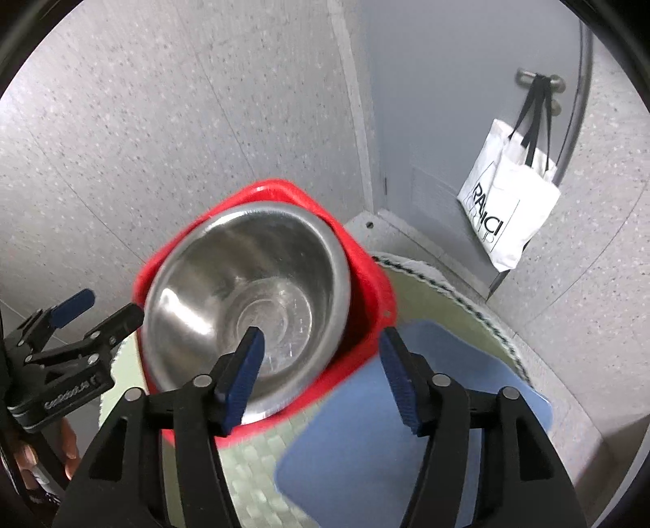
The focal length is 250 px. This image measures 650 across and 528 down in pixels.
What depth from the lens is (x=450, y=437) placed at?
47mm

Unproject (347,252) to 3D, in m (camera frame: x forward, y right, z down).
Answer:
(0.189, 0.020, -0.013)

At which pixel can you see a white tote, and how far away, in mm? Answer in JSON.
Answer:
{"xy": [508, 203], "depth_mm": 542}

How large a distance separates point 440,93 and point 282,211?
848mm

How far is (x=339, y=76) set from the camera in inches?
33.37

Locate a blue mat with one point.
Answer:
(366, 439)

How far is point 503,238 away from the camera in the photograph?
60.2 centimetres

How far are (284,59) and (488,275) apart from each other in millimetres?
1273

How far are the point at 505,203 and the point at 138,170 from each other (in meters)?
1.156

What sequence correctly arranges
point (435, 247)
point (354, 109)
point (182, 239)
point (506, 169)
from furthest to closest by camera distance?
point (435, 247), point (354, 109), point (506, 169), point (182, 239)

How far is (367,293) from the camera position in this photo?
17.5 cm

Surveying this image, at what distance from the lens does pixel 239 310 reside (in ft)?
0.845

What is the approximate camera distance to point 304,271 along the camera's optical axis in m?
0.234

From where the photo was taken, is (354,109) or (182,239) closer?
(182,239)

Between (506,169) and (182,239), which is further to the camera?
(506,169)

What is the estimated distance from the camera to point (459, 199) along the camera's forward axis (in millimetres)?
800

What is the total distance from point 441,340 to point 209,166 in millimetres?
926

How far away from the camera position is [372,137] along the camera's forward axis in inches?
43.71

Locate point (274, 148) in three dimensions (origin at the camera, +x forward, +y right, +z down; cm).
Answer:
(92.6, -18.9, -49.7)
